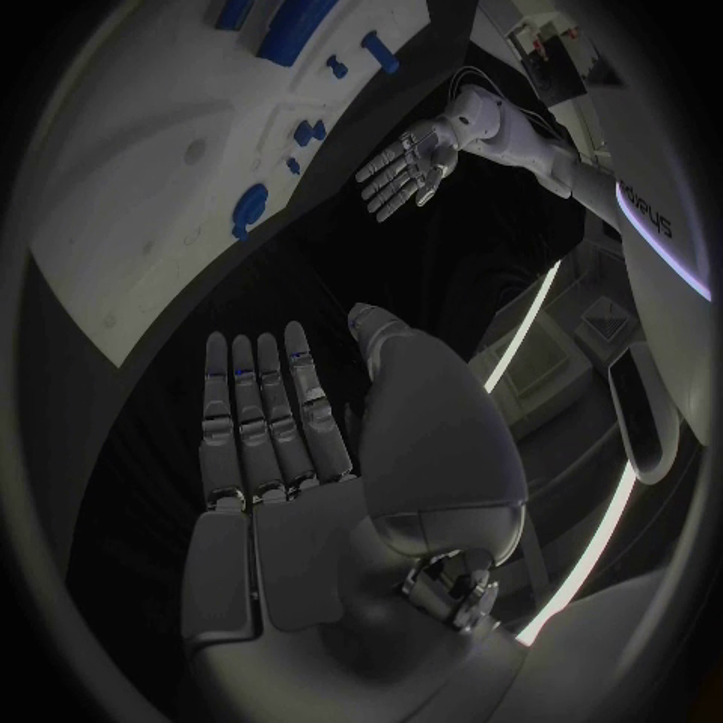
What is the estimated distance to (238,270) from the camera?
0.406 m

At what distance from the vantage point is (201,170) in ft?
0.318

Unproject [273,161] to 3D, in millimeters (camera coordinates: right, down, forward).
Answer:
(-107, -204, 199)

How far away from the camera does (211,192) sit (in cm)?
13.4

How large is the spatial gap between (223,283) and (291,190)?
0.695ft

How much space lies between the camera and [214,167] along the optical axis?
0.110m

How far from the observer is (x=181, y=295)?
8.94 inches

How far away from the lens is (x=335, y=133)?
0.870 feet

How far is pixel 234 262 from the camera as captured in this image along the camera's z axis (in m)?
0.365

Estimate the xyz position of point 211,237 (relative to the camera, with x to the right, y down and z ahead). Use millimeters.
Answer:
(-187, -128, 204)

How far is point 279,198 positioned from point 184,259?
213 mm

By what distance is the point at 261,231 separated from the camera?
37.5 centimetres

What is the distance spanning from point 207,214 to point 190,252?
4.8 centimetres

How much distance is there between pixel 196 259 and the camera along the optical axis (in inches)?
8.07

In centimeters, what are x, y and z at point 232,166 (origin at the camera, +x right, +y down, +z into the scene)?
(-11.5, -14.5, 13.3)
